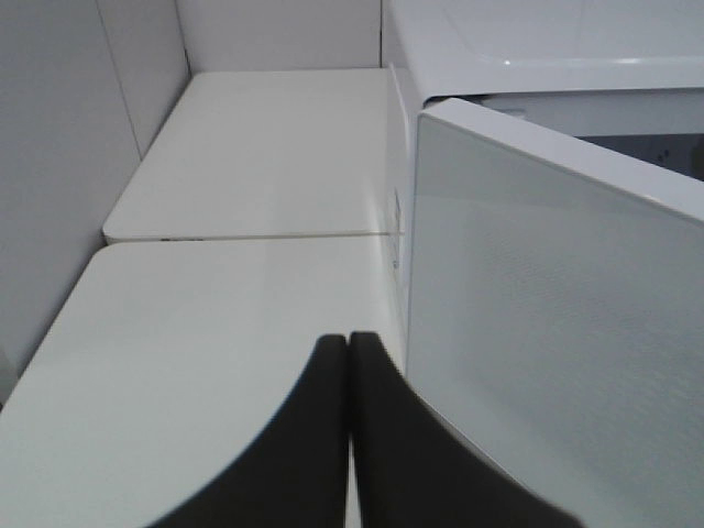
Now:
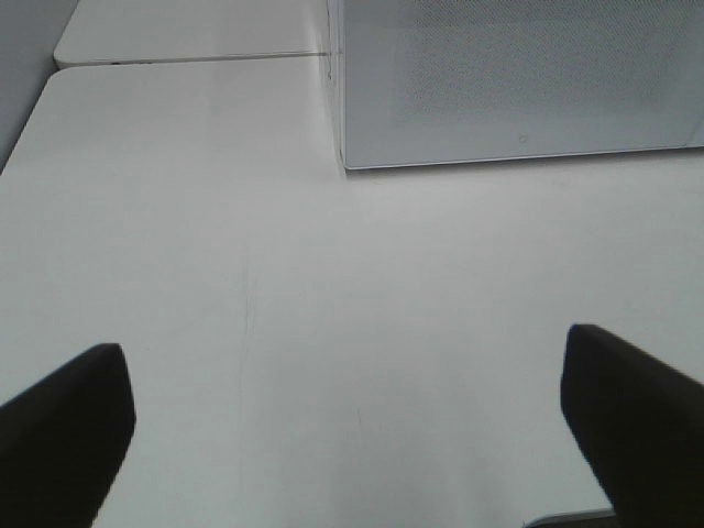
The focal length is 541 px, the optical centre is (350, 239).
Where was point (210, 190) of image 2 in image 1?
[253, 408]
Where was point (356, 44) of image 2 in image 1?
[441, 262]
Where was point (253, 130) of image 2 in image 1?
[307, 326]
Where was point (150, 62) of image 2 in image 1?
[202, 238]
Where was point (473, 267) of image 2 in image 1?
out of view
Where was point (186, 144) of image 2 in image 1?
[231, 342]
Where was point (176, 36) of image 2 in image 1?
[233, 210]
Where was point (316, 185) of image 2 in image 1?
hidden
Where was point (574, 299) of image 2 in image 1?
out of view
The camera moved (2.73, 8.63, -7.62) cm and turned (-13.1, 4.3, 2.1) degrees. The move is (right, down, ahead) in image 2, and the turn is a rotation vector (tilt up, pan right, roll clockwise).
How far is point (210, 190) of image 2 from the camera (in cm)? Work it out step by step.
In image 1: (253, 408)
Lens distortion: small
Corrected for the turn = (253, 408) rotated by (13.1, -4.3, -2.1) degrees = (219, 285)
Disparity in y = 285 - 190 = 95 px
Pixels from centre = 285 - 239 = 46 px
Depth = (focal length · move down - pixels from centre · move ahead) / disparity = (541 · 8.63 - 46 · (-7.62)) / 95 = (4668.83 - (-350.52)) / 95 = 5019.35 / 95 = 52.8 cm
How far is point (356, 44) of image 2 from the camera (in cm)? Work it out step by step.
In image 1: (441, 262)
Lens distortion: small
Corrected for the turn = (441, 262) rotated by (13.1, -4.3, -2.1) degrees = (399, 135)
Disparity in y = 135 - 44 = 91 px
Pixels from centre = 135 - 239 = -104 px
Depth = (focal length · move down - pixels from centre · move ahead) / disparity = (541 · 8.63 - (-104) · (-7.62)) / 91 = (4668.83 - 792.48) / 91 = 3876.35 / 91 = 42.6 cm
